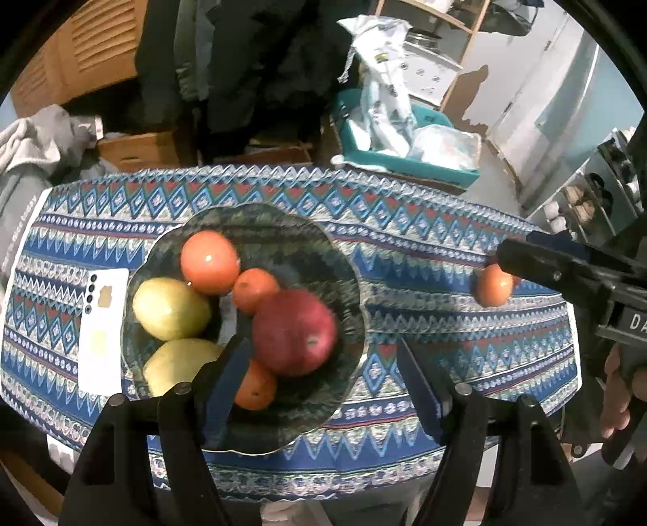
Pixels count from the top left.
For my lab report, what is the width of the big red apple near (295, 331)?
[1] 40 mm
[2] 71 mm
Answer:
2
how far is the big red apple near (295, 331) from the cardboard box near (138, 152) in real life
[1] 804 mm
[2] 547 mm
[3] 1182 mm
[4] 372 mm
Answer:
1
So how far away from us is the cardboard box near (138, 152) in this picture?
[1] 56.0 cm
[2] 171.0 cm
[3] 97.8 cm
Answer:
1
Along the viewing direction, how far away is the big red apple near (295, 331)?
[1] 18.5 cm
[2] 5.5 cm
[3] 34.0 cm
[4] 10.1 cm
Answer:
1
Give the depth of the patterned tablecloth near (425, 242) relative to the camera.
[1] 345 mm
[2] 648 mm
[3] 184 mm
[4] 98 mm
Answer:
1
